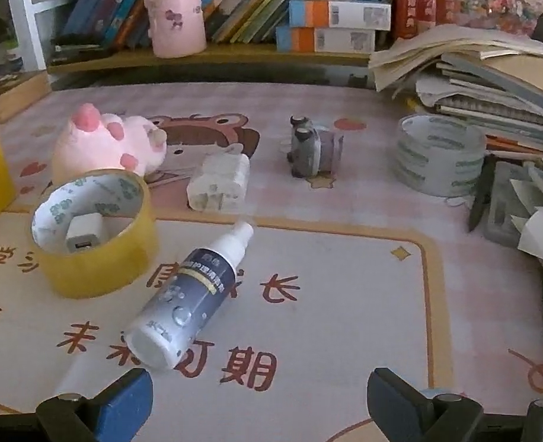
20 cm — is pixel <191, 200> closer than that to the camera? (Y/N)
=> N
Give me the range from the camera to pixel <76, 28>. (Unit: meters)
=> ~0.741 m
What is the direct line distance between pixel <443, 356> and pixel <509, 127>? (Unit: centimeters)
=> ~29.1 cm
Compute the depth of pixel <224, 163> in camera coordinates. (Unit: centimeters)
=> ~36.4 cm
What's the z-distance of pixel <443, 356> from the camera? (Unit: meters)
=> ~0.228 m
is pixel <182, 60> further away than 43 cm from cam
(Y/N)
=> Y
